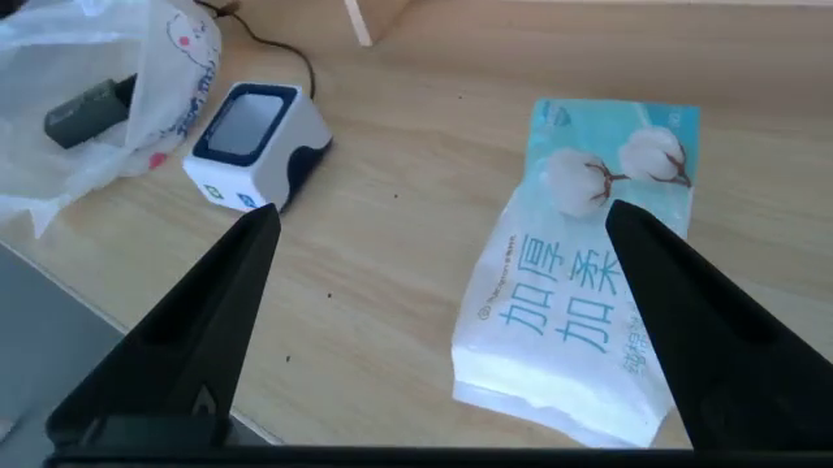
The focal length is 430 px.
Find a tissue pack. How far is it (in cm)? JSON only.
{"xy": [560, 312], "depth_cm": 22.0}
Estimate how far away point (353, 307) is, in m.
0.317
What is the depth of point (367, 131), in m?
0.413
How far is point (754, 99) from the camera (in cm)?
31.5
